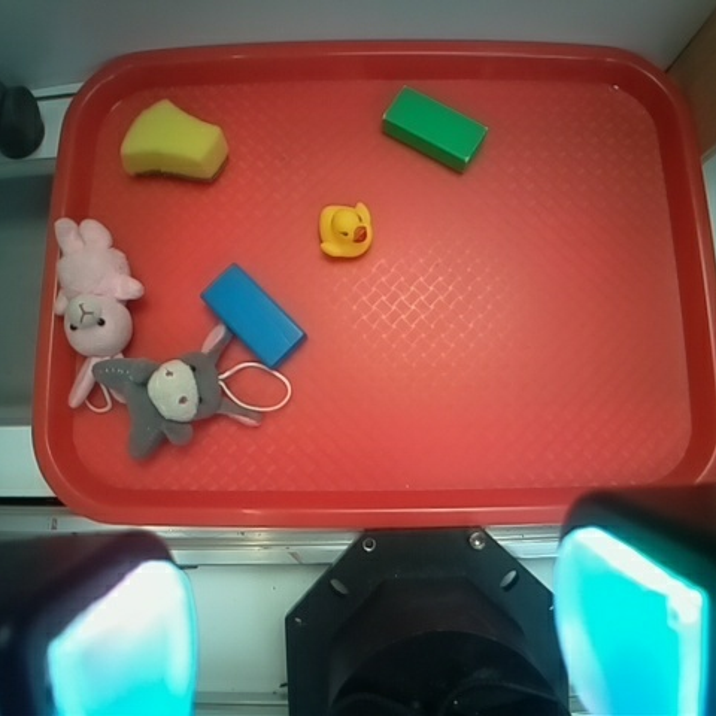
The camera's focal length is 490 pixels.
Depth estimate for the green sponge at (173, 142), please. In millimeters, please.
Maybe 279 millimeters.
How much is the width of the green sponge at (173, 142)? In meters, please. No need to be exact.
0.04 meters, roughly.
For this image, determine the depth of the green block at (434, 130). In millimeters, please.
293 millimeters or so.
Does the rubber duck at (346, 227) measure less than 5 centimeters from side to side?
yes
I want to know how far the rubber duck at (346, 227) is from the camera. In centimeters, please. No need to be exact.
Roughly 28 centimeters.
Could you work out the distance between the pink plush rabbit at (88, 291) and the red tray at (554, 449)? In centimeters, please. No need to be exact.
It's about 27 centimeters.
